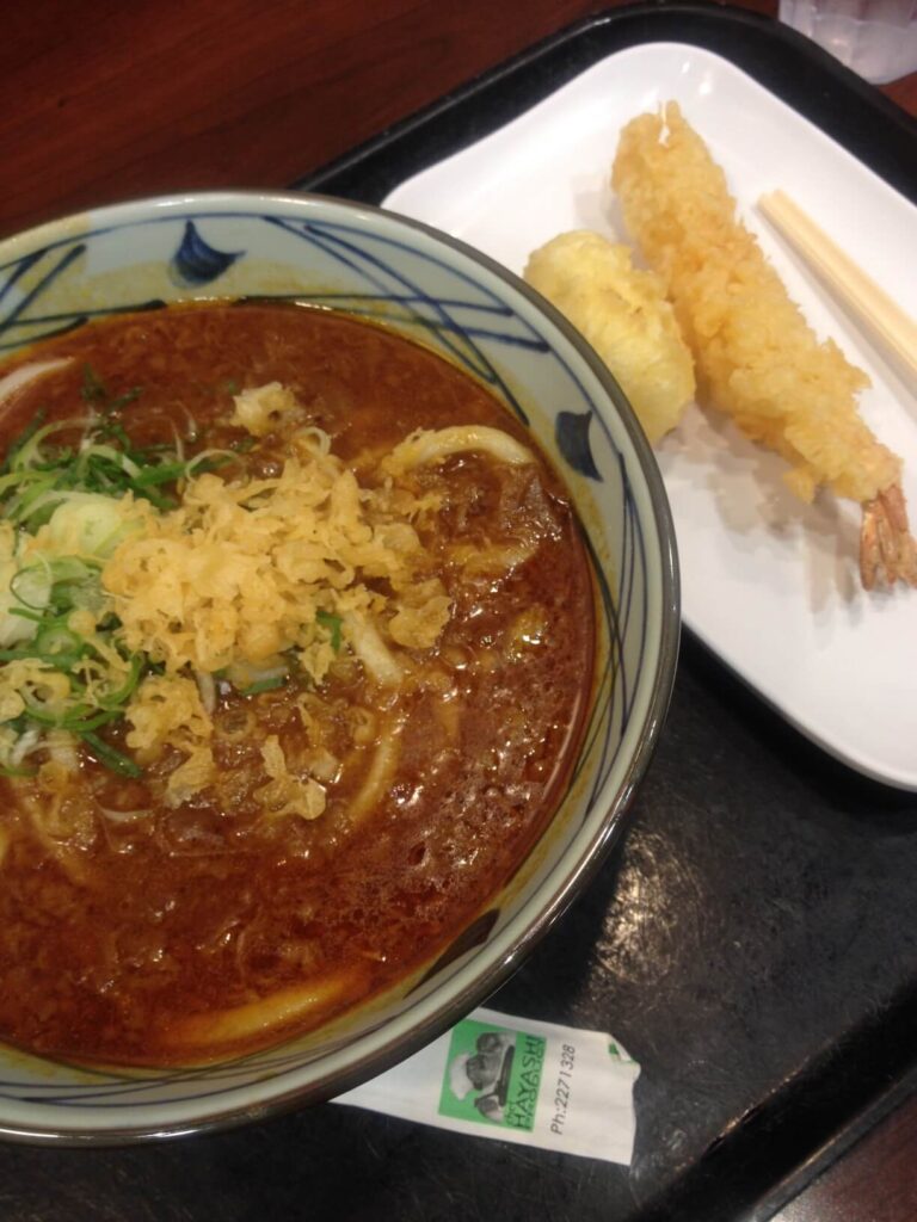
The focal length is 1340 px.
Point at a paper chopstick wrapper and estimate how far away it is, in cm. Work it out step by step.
Position in the image: (516, 1085)
Opposite edges: (340, 1096), (631, 1096)
Size in the image = 631 - 340 = 291 px
Physical size ≈ 9.3 cm
Depth = focal length · physical size / size in the image = 1340 · 9.3 / 291 = 42.8 cm
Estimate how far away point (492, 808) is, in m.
0.41
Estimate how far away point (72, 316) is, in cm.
48.3
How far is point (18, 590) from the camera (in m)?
0.43
